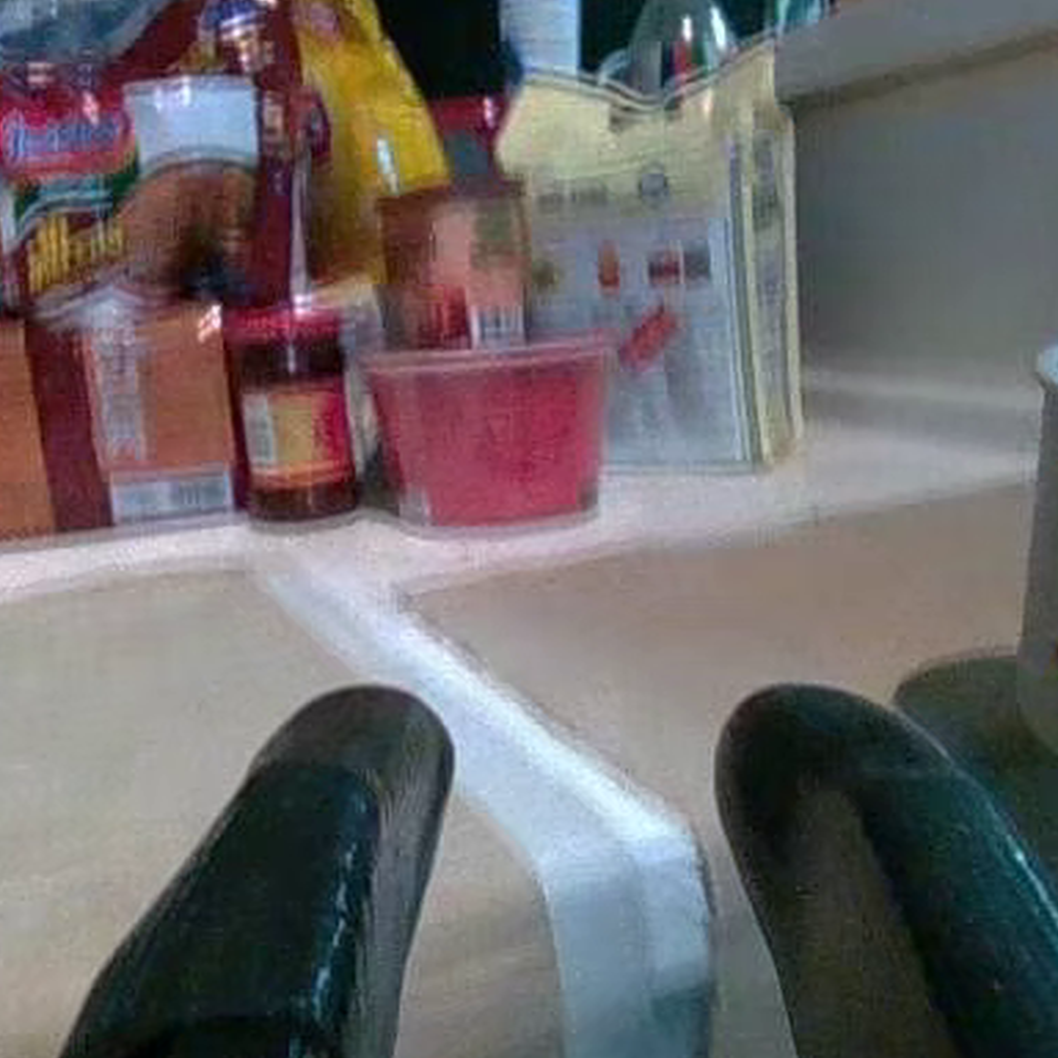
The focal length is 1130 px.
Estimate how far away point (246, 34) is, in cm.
58.1
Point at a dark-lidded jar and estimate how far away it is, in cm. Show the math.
Pixel: (287, 359)
Endpoints: (280, 307), (304, 518)
Size in the image = √((304 - 280)² + (518 - 307)²) = 212 px
True size ≈ 10.7 cm
Distance from the camera = focal length × true size / size in the image = 1130 × 10.7 / 212 = 57.0 cm
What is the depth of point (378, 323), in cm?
62.0
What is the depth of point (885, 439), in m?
0.652
